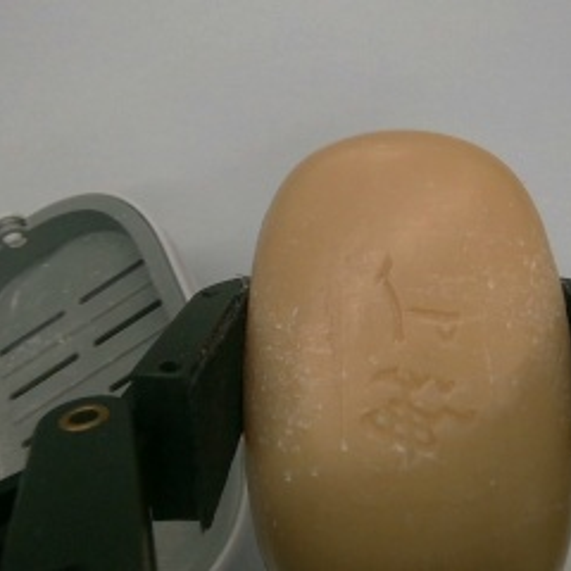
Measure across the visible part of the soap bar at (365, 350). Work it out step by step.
Actual size ≈ 5.2 cm
Edges: (248, 350), (569, 350)
Size in the image = 569 − 248 = 321 px
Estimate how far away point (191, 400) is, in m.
0.07
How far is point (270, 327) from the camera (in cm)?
8.2
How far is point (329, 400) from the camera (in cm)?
7.4
